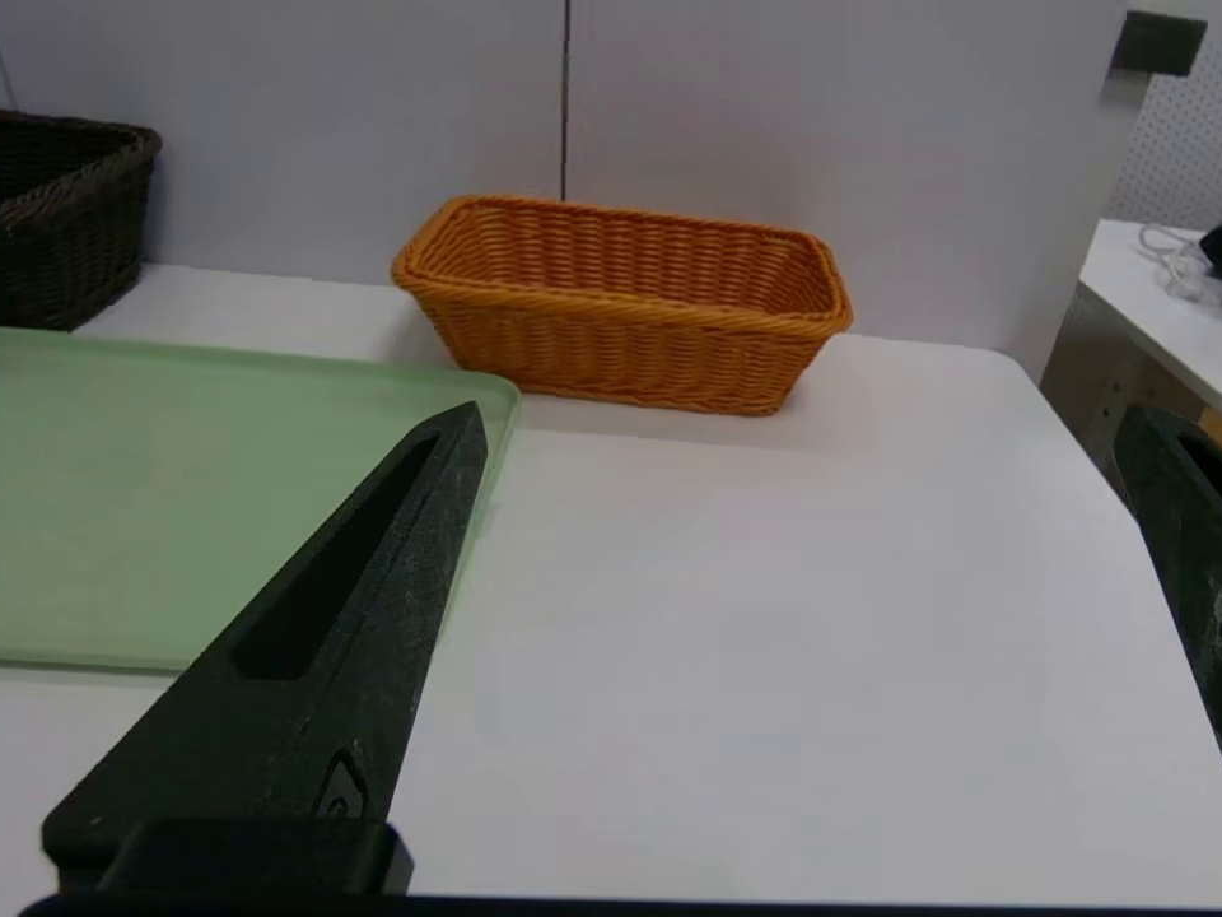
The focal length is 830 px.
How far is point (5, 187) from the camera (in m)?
0.621
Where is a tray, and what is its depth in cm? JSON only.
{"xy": [94, 484], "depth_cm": 42.8}
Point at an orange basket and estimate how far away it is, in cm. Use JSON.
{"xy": [629, 331], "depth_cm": 52.3}
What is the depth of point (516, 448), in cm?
51.4
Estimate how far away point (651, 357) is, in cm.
54.0
